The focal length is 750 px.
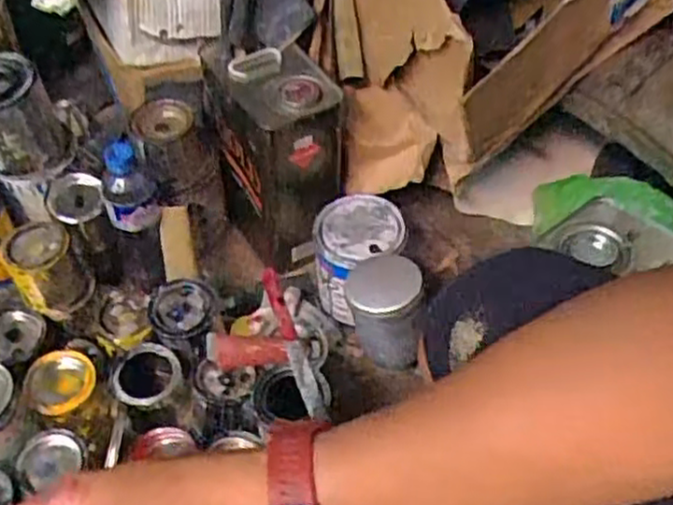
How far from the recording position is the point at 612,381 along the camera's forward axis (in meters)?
0.33

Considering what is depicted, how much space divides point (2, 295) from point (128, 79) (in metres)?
0.32

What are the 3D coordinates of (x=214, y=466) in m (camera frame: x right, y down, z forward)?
(-0.056, 0.098, 0.342)

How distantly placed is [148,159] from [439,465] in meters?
0.60

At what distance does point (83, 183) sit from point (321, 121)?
293 mm

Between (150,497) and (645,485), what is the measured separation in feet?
0.72

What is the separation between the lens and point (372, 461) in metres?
0.33

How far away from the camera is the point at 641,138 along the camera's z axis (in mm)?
828

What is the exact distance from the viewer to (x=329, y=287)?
856 mm

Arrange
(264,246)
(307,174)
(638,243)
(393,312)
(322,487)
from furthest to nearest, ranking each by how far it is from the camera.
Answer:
(264,246) > (307,174) > (393,312) > (638,243) > (322,487)

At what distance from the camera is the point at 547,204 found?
3.109ft

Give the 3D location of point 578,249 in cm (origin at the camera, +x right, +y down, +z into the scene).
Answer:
(21.6, -0.3, 67.6)

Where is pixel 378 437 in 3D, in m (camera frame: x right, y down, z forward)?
(0.019, 0.083, 0.338)

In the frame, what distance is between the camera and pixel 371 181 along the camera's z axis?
36.07 inches

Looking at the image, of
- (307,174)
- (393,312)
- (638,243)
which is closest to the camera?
(638,243)

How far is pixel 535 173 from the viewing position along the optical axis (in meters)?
1.08

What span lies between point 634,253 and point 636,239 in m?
0.01

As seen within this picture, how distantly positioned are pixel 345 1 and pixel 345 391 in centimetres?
44.8

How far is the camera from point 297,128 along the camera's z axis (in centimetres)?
78.0

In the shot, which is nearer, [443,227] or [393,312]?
[393,312]

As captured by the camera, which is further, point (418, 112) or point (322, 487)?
point (418, 112)

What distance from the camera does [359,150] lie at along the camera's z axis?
2.937 feet

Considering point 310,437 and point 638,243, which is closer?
point 310,437
